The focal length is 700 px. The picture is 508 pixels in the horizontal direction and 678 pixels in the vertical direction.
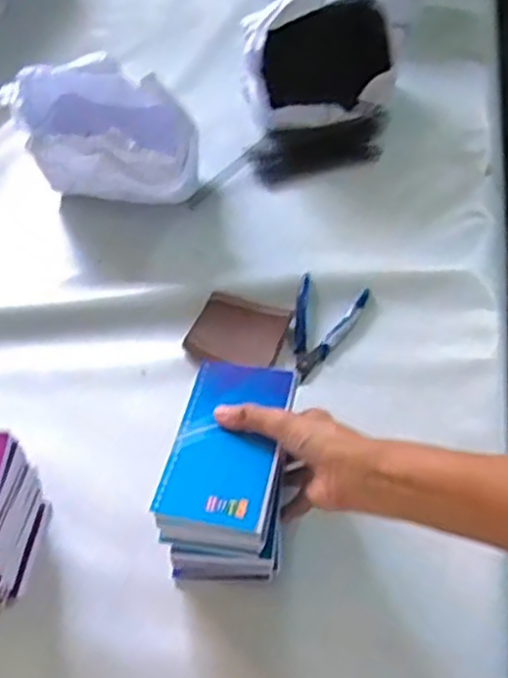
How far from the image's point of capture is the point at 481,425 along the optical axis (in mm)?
652

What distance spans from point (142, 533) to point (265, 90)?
0.522 meters

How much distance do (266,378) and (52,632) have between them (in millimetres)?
260

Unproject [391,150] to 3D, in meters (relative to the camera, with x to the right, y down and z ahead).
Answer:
(0.171, -0.237, 0.863)

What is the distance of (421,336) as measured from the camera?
710mm

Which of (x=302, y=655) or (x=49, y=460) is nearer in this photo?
(x=302, y=655)

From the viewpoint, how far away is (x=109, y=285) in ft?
2.512

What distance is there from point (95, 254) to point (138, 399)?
0.635ft

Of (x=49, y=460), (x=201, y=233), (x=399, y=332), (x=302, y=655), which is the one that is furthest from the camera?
(x=201, y=233)

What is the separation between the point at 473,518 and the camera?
436 mm

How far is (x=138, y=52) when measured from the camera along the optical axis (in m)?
1.092

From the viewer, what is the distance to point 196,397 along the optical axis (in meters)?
0.569

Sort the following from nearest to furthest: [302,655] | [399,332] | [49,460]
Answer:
1. [302,655]
2. [49,460]
3. [399,332]

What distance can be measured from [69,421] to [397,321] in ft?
1.116

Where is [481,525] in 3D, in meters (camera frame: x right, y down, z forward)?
(0.138, 0.112, 0.435)

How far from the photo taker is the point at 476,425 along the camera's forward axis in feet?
2.143

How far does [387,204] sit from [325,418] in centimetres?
38.6

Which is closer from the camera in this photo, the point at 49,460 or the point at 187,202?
the point at 49,460

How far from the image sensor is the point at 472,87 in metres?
0.942

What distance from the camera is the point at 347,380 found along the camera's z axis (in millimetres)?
691

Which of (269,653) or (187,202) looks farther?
(187,202)

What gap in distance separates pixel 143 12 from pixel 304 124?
414mm

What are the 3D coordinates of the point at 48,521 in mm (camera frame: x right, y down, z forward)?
(-176, 155, 612)
